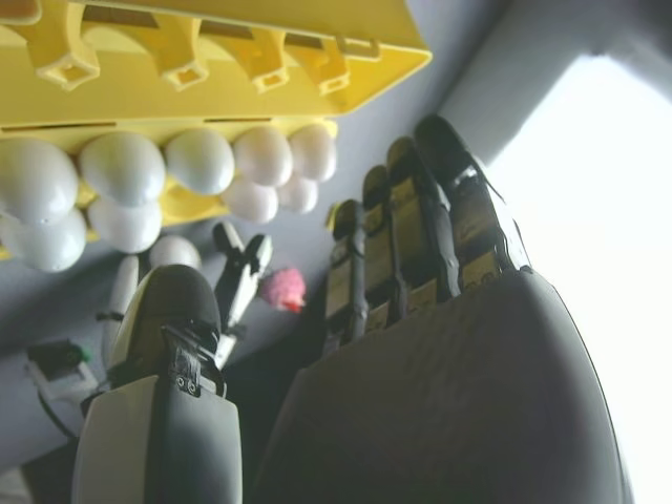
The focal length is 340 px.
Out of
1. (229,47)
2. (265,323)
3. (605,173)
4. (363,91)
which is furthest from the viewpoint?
(265,323)

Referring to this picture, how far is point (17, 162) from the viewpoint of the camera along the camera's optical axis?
0.15 metres

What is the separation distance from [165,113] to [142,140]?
19mm

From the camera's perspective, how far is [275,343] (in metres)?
0.90

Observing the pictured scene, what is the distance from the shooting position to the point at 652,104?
0.27 meters

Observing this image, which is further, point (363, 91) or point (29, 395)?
point (29, 395)

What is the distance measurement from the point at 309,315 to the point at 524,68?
2.191 feet

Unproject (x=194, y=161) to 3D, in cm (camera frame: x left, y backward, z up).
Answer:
(9.9, -20.7, 6.4)

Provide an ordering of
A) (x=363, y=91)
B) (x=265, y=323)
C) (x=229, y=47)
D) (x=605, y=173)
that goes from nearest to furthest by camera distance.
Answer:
(x=229, y=47) < (x=363, y=91) < (x=605, y=173) < (x=265, y=323)

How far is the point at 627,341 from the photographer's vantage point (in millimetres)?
388

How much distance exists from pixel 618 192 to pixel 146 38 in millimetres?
383

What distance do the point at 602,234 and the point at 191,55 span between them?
0.39m

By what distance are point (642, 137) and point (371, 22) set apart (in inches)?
10.13

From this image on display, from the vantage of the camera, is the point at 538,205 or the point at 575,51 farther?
the point at 538,205

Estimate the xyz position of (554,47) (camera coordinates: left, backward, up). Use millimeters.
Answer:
(-175, -306, 197)

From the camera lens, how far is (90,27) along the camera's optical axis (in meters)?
0.14

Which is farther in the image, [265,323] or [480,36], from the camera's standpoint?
[265,323]

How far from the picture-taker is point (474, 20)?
1.036 ft

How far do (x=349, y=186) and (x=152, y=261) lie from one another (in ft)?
0.79

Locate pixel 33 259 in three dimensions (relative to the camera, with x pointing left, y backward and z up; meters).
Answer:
(0.174, -0.181, 0.004)

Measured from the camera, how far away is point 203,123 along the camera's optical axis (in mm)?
208

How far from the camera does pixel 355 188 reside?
1.486 feet

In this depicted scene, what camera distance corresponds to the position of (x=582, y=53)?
0.29 metres
